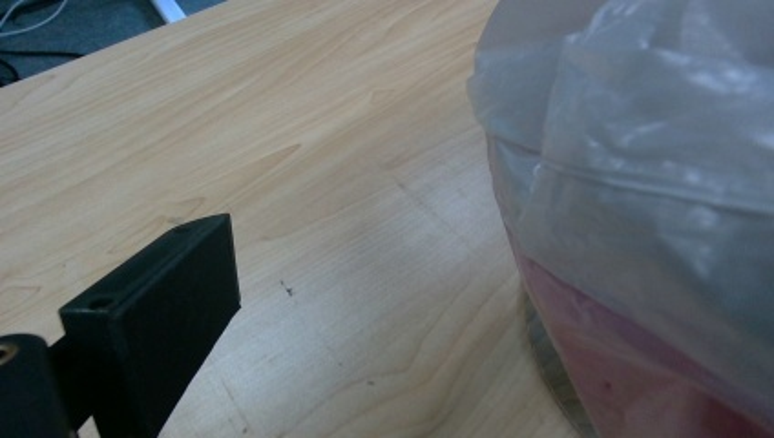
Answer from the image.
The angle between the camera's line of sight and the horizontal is 59 degrees.
